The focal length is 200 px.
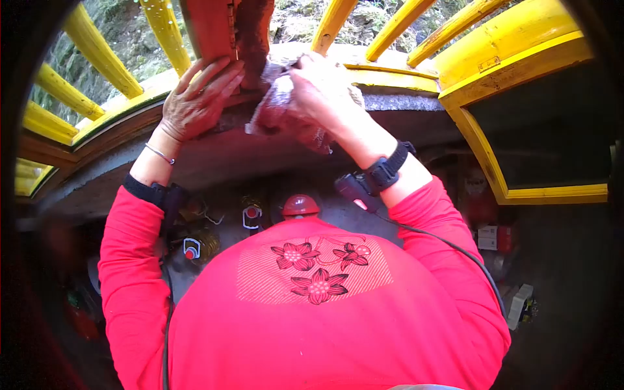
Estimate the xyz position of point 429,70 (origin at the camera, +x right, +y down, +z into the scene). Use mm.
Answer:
(269, -298, 368)

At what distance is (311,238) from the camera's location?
0.231 metres

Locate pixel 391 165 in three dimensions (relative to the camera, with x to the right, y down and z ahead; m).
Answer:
(0.087, -0.033, 0.234)

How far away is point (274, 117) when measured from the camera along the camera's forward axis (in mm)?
258

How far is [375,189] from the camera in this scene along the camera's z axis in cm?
25.7

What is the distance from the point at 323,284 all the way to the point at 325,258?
3.2 centimetres

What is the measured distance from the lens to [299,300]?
154 mm

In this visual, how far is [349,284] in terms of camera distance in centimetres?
16.2

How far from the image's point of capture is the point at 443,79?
370 mm

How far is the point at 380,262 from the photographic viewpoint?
17.1cm

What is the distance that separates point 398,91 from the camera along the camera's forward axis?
1.209ft

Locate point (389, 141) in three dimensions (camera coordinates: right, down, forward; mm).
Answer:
(88, -65, 238)

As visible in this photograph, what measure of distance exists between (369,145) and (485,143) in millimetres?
387

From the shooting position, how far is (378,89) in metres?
0.349

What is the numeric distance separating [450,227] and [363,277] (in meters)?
0.137
